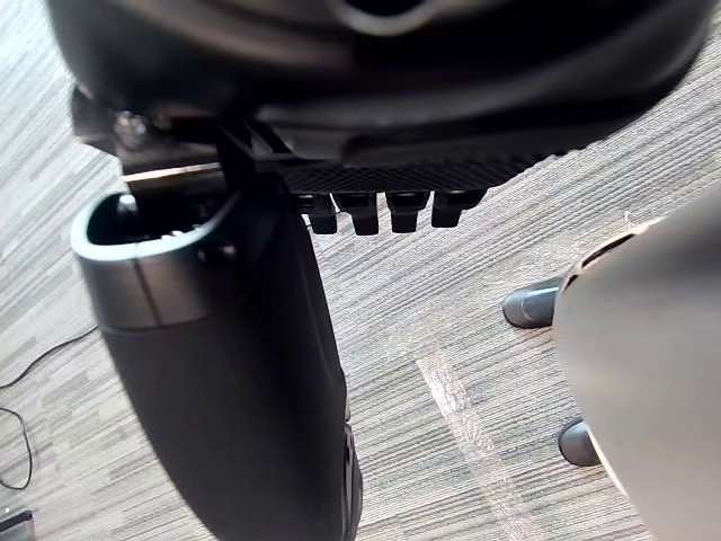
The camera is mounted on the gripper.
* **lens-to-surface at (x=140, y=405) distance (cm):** 5
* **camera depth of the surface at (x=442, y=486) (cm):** 54
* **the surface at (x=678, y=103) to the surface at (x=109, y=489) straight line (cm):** 133
